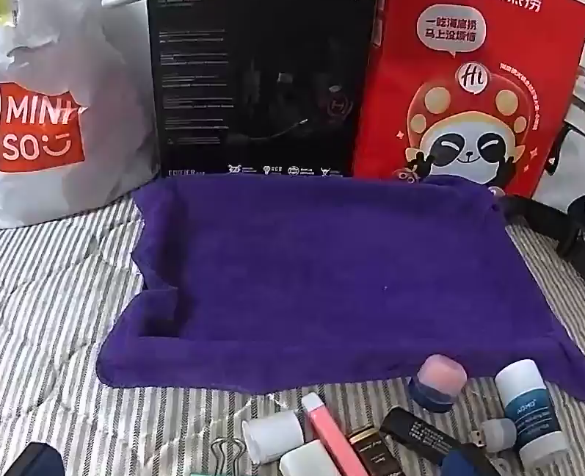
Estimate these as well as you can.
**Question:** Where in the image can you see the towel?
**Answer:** (321, 278)

